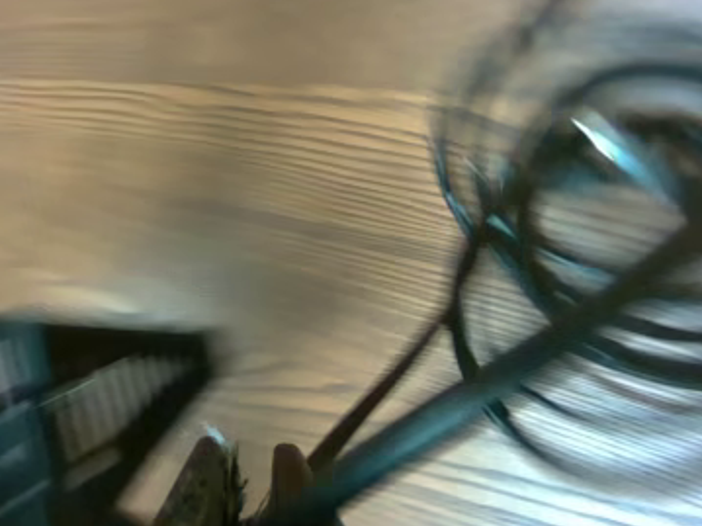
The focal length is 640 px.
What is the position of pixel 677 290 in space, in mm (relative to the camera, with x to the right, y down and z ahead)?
(129, 11, 273)

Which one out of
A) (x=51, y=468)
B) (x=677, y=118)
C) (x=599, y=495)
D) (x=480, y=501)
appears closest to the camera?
(x=51, y=468)

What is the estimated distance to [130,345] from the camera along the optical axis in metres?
0.18

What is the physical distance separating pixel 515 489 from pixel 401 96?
20.5 cm

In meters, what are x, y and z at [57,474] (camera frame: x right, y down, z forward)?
(-0.076, 0.055, 0.157)

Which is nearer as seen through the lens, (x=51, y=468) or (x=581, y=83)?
(x=51, y=468)

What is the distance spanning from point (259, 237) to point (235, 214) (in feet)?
0.07

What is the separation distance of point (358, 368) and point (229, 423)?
0.414ft

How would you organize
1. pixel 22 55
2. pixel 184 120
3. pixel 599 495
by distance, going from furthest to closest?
pixel 22 55
pixel 184 120
pixel 599 495

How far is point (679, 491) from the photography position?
295mm

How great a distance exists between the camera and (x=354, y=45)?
31.9 centimetres

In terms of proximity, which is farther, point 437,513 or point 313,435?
point 313,435

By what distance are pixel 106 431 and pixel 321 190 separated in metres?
0.21

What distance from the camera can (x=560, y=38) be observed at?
0.27 m

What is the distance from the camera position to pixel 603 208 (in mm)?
279

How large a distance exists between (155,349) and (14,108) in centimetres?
40.5

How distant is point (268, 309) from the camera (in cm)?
39.4

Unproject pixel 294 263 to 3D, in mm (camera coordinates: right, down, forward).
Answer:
(-35, 0, 374)

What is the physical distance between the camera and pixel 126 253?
45.6 cm

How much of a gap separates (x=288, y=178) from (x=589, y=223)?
0.16 m

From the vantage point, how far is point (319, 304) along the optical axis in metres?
0.37

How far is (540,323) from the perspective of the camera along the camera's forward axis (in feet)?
1.00

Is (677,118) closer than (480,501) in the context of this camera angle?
Yes
